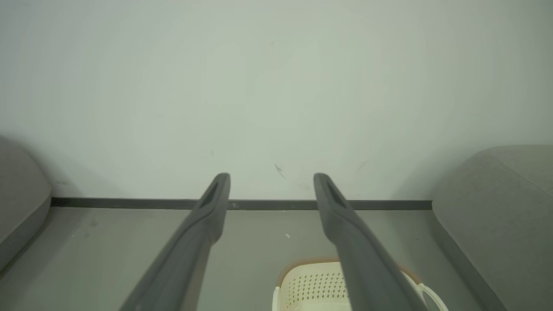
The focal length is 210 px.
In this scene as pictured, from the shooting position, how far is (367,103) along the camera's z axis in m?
0.535

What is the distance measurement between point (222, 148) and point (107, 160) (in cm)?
38.3

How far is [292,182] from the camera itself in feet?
2.228

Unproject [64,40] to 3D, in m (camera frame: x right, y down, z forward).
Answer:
(-0.502, -0.255, 0.461)

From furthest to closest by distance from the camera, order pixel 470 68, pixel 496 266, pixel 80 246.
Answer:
pixel 80 246, pixel 470 68, pixel 496 266

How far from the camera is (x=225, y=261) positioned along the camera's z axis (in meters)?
0.570

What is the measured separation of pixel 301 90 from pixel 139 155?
52.1 cm

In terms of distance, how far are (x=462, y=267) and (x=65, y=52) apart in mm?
1133

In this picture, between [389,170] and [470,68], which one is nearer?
[470,68]

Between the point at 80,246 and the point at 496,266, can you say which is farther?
the point at 80,246

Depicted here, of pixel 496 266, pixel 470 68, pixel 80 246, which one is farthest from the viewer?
pixel 80 246

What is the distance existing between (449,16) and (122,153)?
0.919 metres

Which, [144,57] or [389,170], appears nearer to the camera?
[144,57]

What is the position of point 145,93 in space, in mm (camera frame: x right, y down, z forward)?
(-336, -140, 531)

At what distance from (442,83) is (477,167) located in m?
0.220

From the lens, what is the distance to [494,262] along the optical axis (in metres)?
0.403

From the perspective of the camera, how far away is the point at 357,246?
68 mm

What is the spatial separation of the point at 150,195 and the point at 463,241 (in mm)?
926

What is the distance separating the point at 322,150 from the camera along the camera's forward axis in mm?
614

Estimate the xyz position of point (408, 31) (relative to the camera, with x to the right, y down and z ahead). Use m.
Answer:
(0.286, -0.255, 0.442)

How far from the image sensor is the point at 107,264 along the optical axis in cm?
54.6

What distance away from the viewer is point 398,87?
0.512 meters

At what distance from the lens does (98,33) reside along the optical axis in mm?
455
